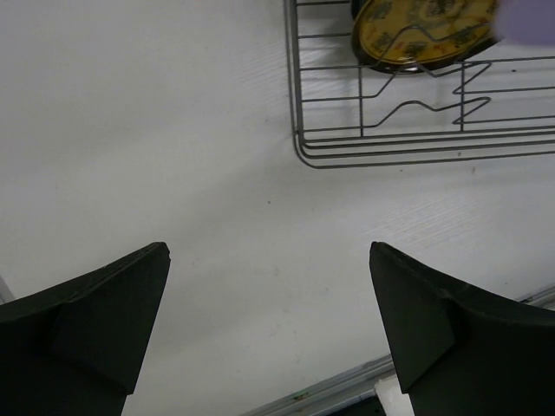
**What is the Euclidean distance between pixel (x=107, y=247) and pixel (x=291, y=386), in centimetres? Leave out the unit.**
27.9

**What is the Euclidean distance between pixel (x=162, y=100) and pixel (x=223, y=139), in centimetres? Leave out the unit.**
7.2

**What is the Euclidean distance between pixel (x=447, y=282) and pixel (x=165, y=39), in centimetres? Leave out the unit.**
34.9

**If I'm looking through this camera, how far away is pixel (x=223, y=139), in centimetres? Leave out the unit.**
35.9

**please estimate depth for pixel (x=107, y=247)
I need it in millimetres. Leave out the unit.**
371

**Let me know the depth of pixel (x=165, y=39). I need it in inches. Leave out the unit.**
13.2

